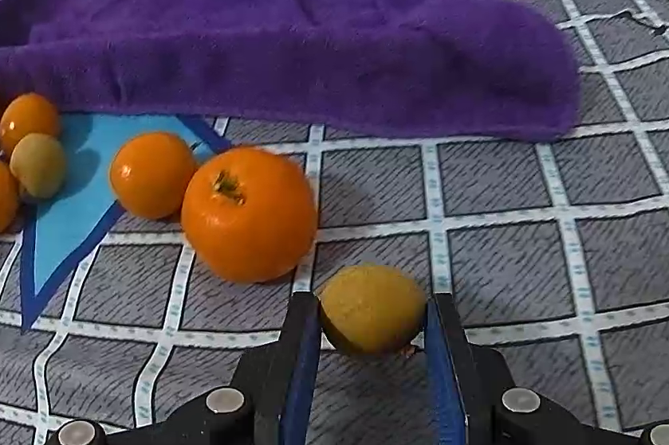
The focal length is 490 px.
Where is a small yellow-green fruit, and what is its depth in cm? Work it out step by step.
Position in the image: (373, 307)
Edges: (321, 309), (425, 309)
Span in pixels = 425 - 321 = 104 px
Actual span ≈ 2.4 cm
Distance from the camera = focal length * actual span / span in pixels = 490 * 2.4 / 104 = 11.3 cm
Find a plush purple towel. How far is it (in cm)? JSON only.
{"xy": [343, 9], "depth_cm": 24.2}
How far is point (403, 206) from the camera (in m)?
0.165
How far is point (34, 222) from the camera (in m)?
0.173
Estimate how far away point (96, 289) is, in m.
0.150
